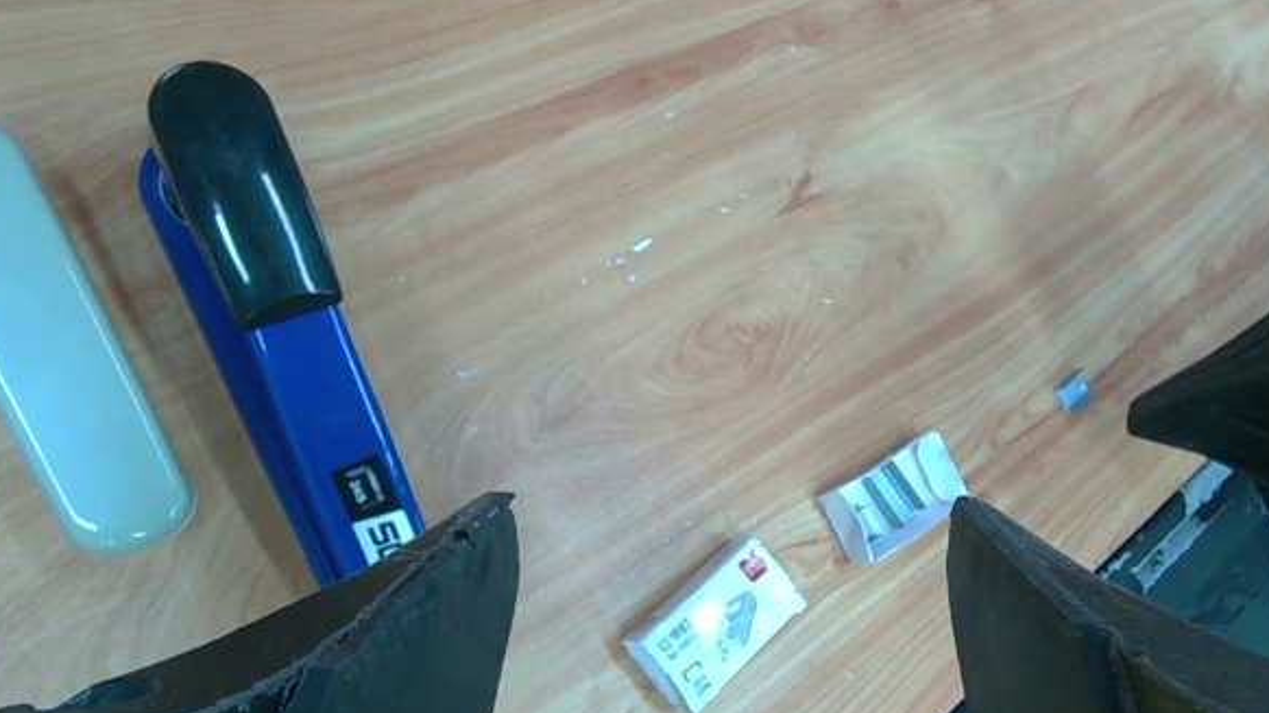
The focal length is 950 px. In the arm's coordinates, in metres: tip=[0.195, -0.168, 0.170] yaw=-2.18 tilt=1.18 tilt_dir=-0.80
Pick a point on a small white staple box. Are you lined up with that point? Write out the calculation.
Small white staple box: at (731, 609)
Where the gripper would land if lowered vertically: (499, 569)
Error right in the picture ≈ 0.073 m
Error up in the picture ≈ -0.010 m
Picture right, in the arm's axes = (cos(yaw), sin(yaw)) = (cos(-2.18), sin(-2.18)) = (-0.572, -0.820)
Picture up, in the arm's axes = (-sin(yaw), cos(yaw)) = (0.820, -0.572)
Move = error right * picture right + error up * picture up = 0.073 * (-0.572, -0.820) + (-0.010) * (0.820, -0.572) = (-0.050, -0.054) m
Goal = tip + move = (0.195, -0.168) + (-0.050, -0.054) = (0.145, -0.222) m
Length of the move = sqrt((-0.050)^2 + (-0.054)^2) = 0.074 m
Lined up (within 0.02 m)? 0.074 >= 0.02, so no
